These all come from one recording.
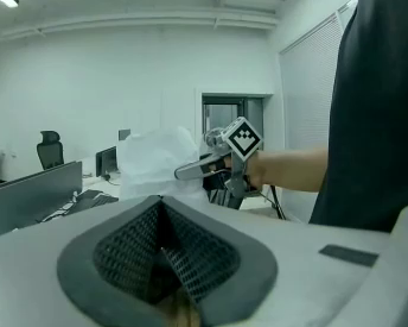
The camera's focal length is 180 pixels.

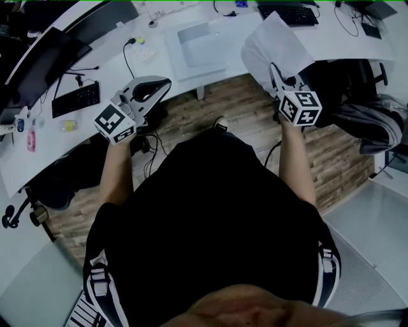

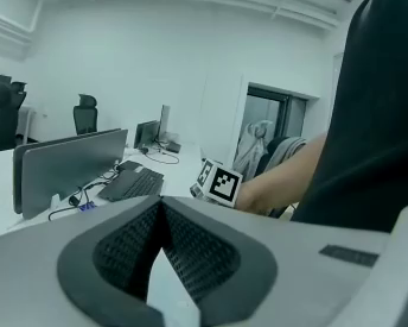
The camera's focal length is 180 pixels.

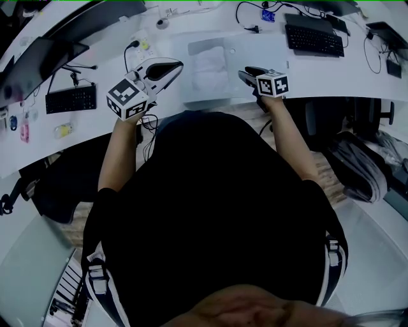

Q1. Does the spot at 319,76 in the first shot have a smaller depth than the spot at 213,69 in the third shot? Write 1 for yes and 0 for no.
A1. 1

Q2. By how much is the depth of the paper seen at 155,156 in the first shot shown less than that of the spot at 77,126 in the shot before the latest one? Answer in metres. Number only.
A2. 1.31

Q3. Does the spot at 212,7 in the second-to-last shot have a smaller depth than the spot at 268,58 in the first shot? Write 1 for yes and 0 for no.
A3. 1

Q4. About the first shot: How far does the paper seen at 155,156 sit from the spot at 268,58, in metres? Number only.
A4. 3.08

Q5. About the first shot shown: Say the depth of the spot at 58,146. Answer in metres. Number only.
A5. 1.98

